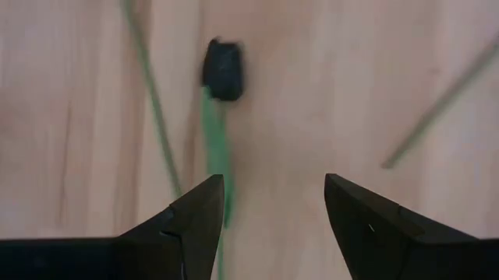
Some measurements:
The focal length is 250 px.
Question: What's the planar correction from the current tool axis to the dark maroon tulip at pixel (224, 70)? Answer in centimeters.
Answer: Move 2.9 centimeters to the left and 4.1 centimeters up.

Question: In gripper-forward terms, how far away is the dark maroon tulip at pixel (224, 70) from the tips? Answer in centimeters.
Answer: Close to 8.8 centimeters.

